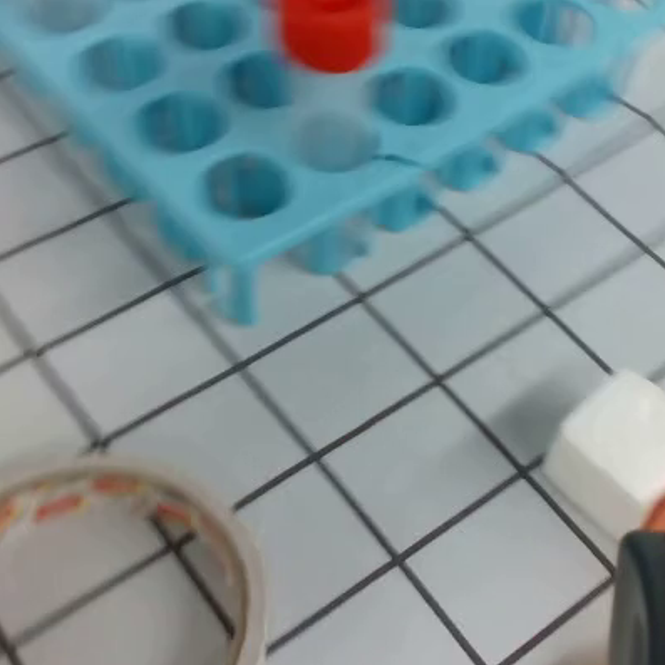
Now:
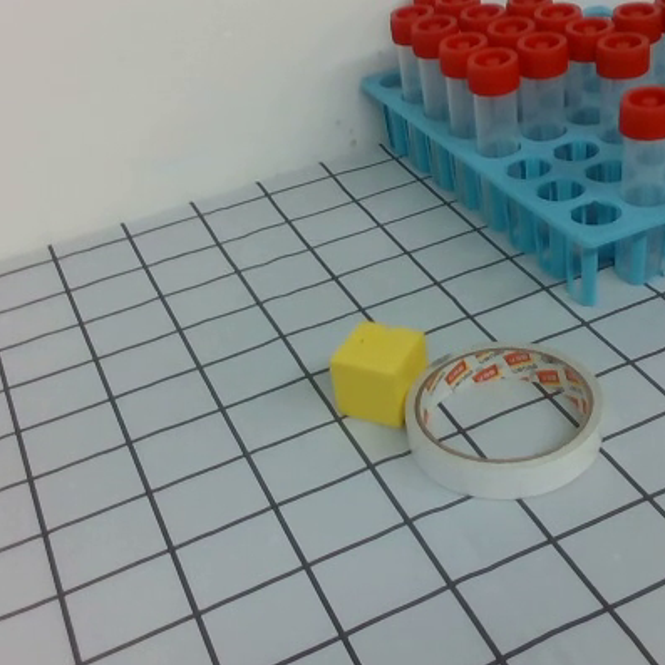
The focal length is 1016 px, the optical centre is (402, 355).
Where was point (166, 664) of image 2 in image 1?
out of view
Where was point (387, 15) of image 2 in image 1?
out of view
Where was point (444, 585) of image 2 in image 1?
out of view
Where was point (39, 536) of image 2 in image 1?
out of view
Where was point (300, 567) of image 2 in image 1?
out of view
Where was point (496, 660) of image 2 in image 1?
out of view
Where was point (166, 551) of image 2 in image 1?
out of view
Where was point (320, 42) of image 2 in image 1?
out of view
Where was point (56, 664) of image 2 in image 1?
out of view
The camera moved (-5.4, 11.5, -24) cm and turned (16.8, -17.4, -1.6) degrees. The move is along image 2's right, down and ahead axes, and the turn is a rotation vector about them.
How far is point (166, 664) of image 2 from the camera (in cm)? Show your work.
In image 1: out of view, so can't triangulate
Depth ≈ 39.4 cm
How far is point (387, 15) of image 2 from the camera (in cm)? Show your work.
In image 1: out of view, so can't triangulate
Depth ≈ 70.0 cm
